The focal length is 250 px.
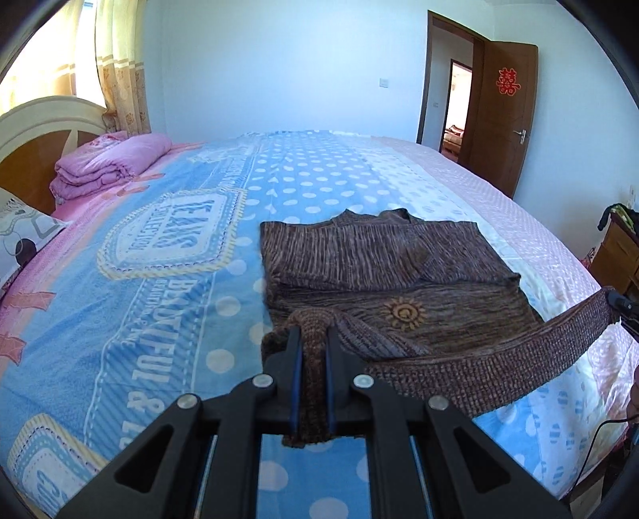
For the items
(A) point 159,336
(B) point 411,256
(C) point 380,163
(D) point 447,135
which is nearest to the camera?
(A) point 159,336

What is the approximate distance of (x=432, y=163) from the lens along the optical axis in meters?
0.843

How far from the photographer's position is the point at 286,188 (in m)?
0.549

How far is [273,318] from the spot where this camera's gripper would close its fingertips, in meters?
0.141

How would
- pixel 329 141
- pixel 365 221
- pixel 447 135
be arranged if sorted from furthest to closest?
pixel 447 135
pixel 329 141
pixel 365 221

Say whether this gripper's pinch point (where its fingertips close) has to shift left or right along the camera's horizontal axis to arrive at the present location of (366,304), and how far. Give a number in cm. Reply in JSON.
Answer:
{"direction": "right", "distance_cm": 6.4}

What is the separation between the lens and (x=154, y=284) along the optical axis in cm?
29.2

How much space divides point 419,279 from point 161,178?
76.8cm

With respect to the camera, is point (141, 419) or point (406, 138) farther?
point (406, 138)

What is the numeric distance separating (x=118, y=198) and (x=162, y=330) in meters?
0.571

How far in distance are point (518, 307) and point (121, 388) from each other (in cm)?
52.5

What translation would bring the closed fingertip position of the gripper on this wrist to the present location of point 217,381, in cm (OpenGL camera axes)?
(-8.9, -6.9, -7.0)

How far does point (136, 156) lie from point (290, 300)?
92.9cm

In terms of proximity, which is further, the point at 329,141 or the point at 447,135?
the point at 447,135

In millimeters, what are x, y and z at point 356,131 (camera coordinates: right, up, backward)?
(407, 1294, -1965)

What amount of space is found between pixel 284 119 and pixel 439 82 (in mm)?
3186

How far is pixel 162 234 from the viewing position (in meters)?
0.393

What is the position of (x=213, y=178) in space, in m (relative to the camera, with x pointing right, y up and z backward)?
(-0.272, 0.255, -0.596)

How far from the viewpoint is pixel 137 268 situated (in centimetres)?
31.3

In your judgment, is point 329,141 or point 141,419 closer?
point 141,419

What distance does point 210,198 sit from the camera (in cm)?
49.2

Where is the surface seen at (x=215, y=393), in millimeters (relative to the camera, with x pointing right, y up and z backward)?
(-89, -112, -191)

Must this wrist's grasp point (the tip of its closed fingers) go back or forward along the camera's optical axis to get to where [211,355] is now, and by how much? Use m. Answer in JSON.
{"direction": "forward", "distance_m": 0.092}

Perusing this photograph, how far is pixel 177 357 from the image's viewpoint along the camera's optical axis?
214mm

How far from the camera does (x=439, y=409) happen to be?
0.058 metres

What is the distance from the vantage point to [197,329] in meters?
0.243

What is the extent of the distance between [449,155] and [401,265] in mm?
4787
